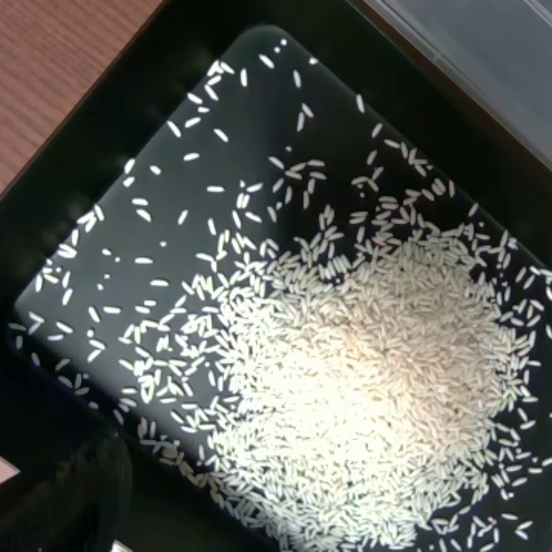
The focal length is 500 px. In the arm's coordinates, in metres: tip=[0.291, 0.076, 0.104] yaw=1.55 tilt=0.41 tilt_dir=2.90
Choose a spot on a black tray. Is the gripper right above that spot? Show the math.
Black tray: pixel (9, 407)
Going straight down, the gripper lands at: (311, 344)
Offset right in the image ≈ -0.116 m
Offset up in the image ≈ -0.023 m
Image right, in the arm's axes = (cos(yaw), sin(yaw)) = (cos(1.55), sin(1.55)) = (0.021, 1.000)
Image up, in the arm's axes = (-sin(yaw), cos(yaw)) = (-1.000, 0.021)
Move = offset right × image right + offset up × image up = -0.116 × (0.021, 1.000) + (-0.023) × (-1.000, 0.021) = (0.021, -0.116) m
New position = tip + move = (0.291, 0.076) + (0.021, -0.116) = (0.312, -0.040) m
Distance to move = √(0.021² + (-0.116)²) = 0.118 m
Lined up (within 0.02 m)? 0.118 ≥ 0.02, so no
